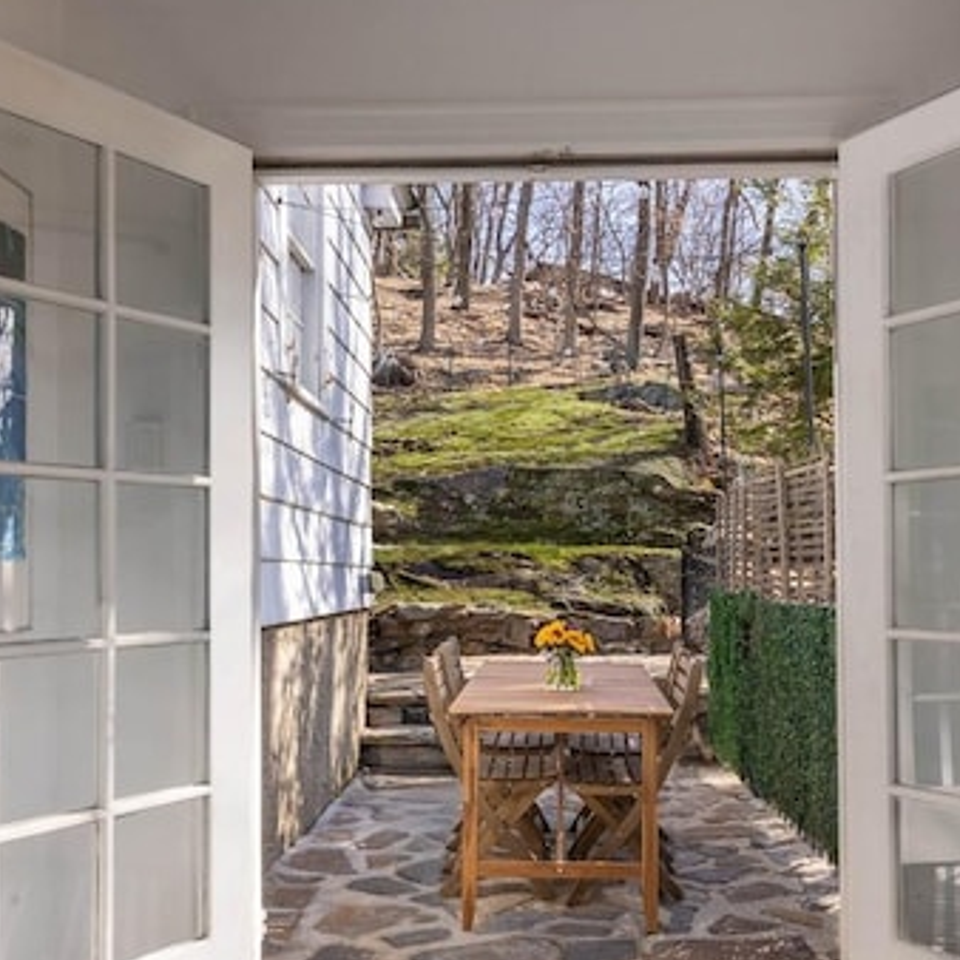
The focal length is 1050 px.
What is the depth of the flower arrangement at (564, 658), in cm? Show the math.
Edge pixels: (564, 619), (564, 690)
Real size ≈ 30.1 cm
Size in the image = 690 − 619 = 71 px
Distance = focal length × real size / size in the image = 1050 × 30.1 / 71 = 445.1 cm
